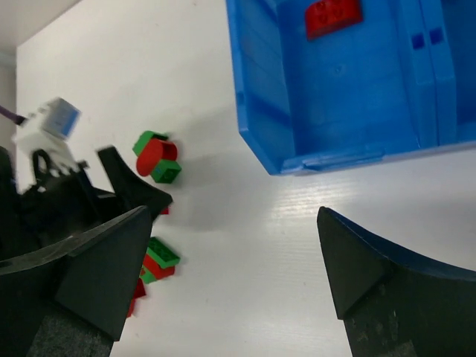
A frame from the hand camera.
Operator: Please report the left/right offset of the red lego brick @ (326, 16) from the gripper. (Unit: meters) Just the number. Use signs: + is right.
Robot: 0.094
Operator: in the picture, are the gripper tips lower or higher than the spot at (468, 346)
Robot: higher
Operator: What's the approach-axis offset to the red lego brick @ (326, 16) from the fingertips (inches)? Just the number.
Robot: 10.2
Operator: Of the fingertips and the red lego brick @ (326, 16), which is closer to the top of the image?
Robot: the red lego brick @ (326, 16)
